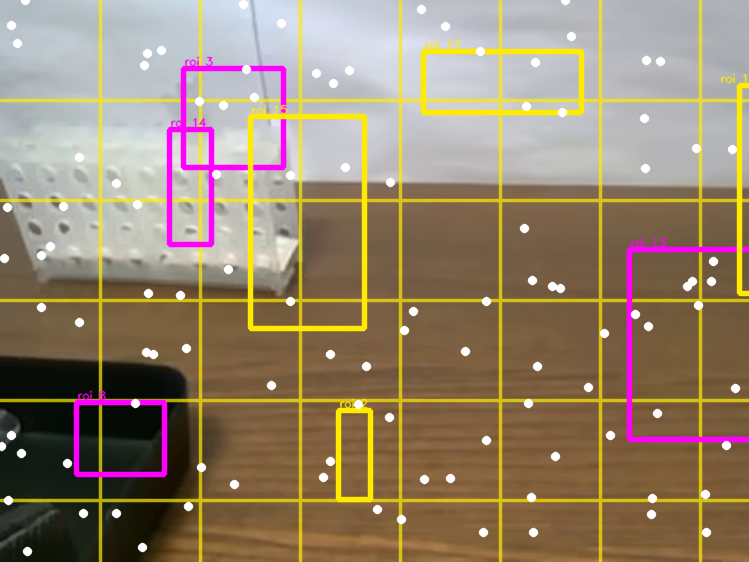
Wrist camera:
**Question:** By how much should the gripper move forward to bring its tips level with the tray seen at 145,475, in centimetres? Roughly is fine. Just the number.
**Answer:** 16

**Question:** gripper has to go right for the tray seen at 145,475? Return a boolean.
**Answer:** false

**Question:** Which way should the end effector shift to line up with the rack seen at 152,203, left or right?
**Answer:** left

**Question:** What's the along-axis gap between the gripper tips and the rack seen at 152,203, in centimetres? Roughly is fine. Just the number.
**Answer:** 36

